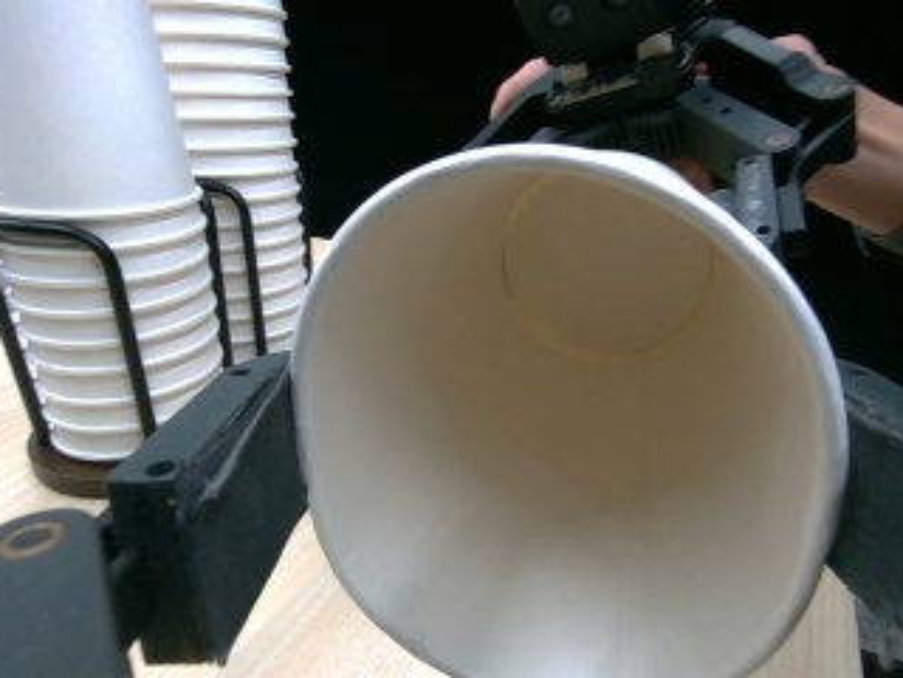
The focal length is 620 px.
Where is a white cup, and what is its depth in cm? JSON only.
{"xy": [577, 481], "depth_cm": 13.0}
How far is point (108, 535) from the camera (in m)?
0.07
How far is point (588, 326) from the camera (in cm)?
16.3
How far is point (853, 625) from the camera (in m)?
0.24
